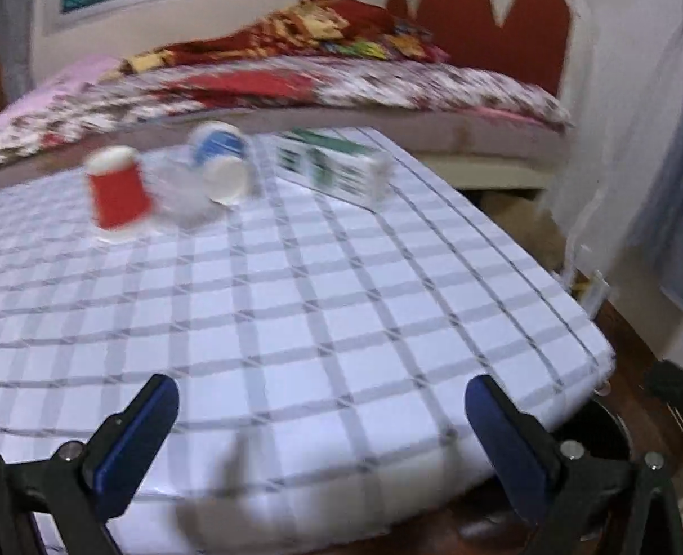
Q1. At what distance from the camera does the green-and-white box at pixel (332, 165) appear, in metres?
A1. 0.342 m

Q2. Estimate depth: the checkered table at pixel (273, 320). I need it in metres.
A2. 0.225 m

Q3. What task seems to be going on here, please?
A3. Handling items on a table

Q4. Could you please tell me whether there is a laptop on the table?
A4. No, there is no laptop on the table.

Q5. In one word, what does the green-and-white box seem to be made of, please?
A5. Cardboard

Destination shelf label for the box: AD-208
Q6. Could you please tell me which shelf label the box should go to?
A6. Shelf AD-208

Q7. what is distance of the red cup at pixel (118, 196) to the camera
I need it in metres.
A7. 0.264 m

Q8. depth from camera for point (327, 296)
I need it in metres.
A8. 0.245 m

